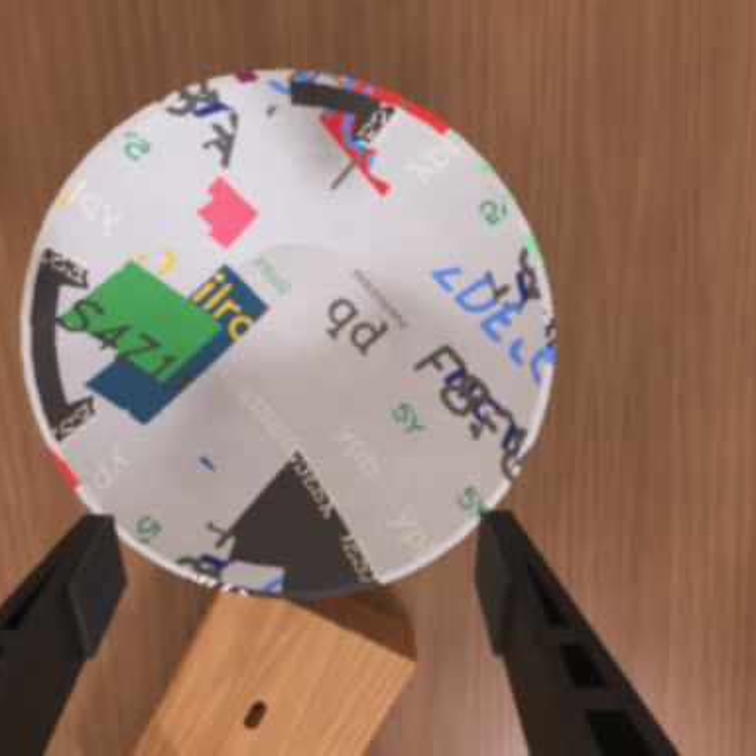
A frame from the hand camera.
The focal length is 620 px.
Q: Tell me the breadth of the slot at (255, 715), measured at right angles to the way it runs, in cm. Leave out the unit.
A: 0.5
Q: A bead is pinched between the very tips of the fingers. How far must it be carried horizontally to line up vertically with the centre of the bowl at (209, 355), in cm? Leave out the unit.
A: 3.1
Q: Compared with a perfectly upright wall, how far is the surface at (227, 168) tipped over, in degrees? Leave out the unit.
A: 44
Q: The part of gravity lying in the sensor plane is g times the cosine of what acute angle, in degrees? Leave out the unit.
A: 78
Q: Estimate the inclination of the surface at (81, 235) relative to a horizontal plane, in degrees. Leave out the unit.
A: 50
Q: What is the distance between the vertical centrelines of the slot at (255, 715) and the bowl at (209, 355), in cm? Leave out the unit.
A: 11.1
